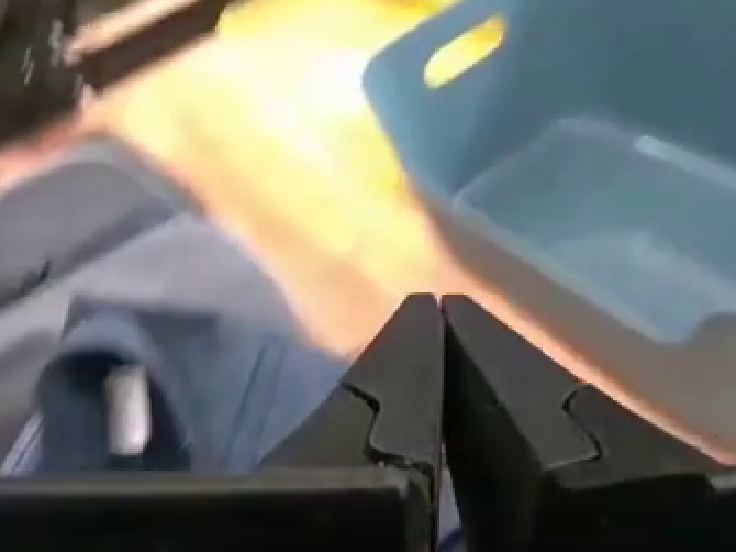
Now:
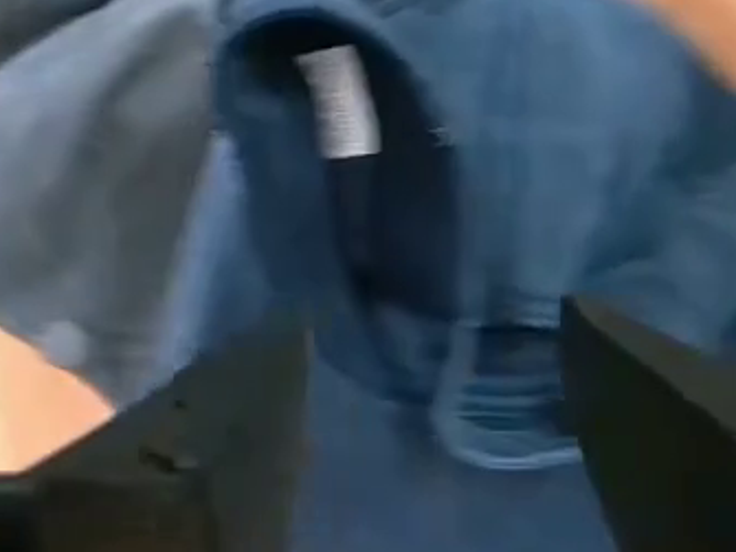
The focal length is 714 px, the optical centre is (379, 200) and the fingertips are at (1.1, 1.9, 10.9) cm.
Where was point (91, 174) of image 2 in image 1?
out of view
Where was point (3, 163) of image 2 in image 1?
out of view
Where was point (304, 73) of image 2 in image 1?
[108, 392]
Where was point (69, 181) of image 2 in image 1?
out of view
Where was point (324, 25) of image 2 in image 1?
[125, 360]
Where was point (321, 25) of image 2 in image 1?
[124, 360]
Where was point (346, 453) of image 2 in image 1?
out of view
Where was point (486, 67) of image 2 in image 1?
[234, 401]
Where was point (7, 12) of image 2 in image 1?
out of view
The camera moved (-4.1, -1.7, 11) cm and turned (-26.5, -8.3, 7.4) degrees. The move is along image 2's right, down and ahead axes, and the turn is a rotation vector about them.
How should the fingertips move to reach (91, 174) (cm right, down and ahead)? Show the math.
In image 1: out of view, so can't triangulate
Depth: about 23.6 cm
Right of the camera = (x - centre x) * depth / focal length = (91 - 379) * 23.6 / 714 = -9.5 cm
Down from the camera = (y - centre y) * depth / focal length = (174 - 200) * 23.6 / 714 = -0.9 cm
From the fingertips = (right, down, depth) - fingertips = (-9.5, -0.9, 23.6) - (1.1, 1.9, 10.9) = (-10.6, -2.8, 12.7) cm
Would the fingertips close on that exact spot? no
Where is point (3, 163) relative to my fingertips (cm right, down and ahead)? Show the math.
In image 1: out of view, so can't triangulate
Depth: about 23.9 cm
Right of the camera = (x - centre x) * depth / focal length = (3 - 379) * 23.9 / 714 = -12.6 cm
Down from the camera = (y - centre y) * depth / focal length = (163 - 200) * 23.9 / 714 = -1.2 cm
From the fingertips = (right, down, depth) - fingertips = (-12.6, -1.2, 23.9) - (1.1, 1.9, 10.9) = (-13.7, -3.1, 13.0) cm
Would the fingertips close on that exact spot? no
